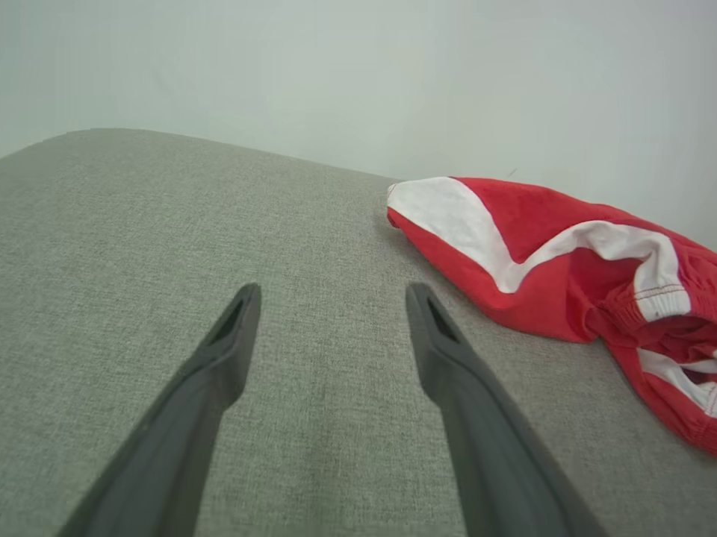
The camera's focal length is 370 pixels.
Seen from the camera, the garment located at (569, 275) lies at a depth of 9.3 inches.
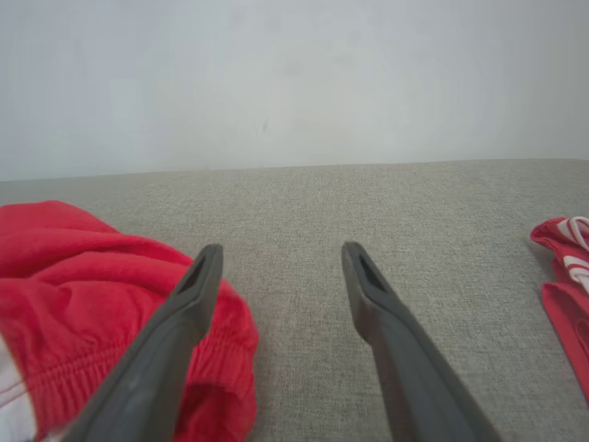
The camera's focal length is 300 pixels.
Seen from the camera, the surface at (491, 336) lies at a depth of 6.0 inches.
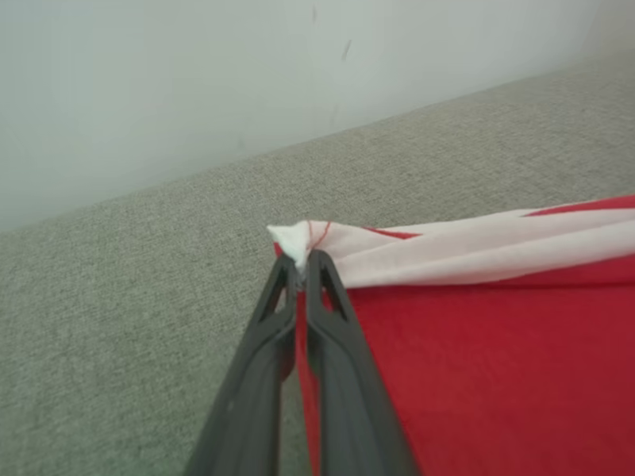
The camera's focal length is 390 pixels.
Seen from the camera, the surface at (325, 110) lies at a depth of 15.2 inches.
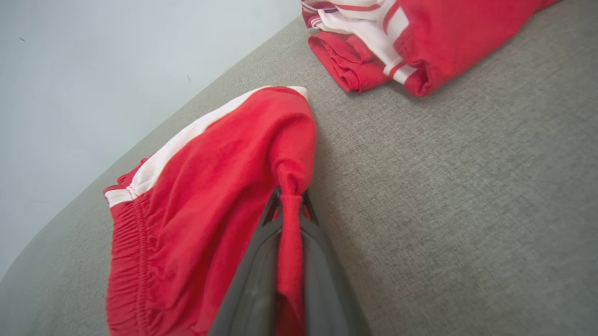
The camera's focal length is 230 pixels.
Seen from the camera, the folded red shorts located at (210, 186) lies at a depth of 5.1 inches.
